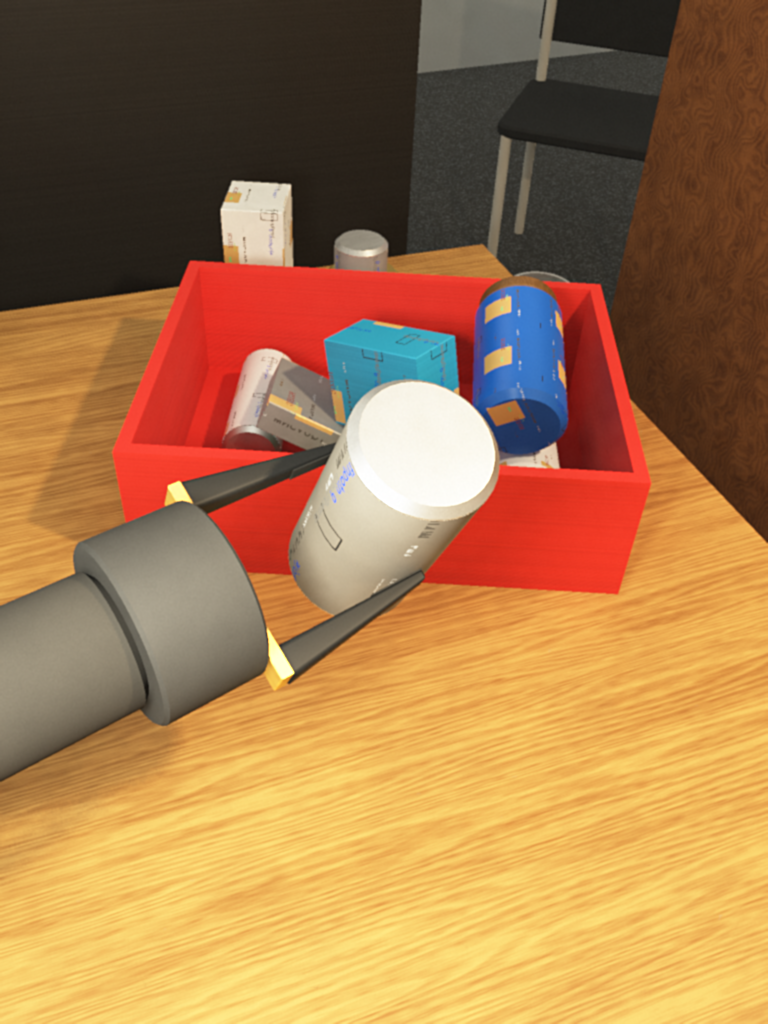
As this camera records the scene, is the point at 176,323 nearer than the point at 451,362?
No

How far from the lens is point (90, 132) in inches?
49.23

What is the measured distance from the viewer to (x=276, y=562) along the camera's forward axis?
781mm

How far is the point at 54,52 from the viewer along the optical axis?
3.858ft

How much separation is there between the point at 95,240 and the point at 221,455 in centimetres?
77.2

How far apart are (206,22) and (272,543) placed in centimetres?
79.9

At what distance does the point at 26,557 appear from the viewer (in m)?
0.79

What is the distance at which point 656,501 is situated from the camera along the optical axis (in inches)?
34.59

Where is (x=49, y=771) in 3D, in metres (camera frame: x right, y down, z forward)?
(-0.225, 0.175, 0.645)

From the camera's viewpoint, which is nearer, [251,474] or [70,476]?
[251,474]

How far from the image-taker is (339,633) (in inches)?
15.71

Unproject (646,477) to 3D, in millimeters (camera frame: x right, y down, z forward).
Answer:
(196, -26, 714)

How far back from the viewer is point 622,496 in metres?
0.72

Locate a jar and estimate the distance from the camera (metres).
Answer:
(520,365), 0.765 metres

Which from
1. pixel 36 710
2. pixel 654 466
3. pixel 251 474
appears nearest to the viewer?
pixel 36 710

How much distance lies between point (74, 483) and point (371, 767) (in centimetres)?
39.5

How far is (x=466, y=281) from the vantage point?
3.036 ft

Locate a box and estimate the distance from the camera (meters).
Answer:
(299, 407), 0.824 meters

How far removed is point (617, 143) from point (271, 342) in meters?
1.72
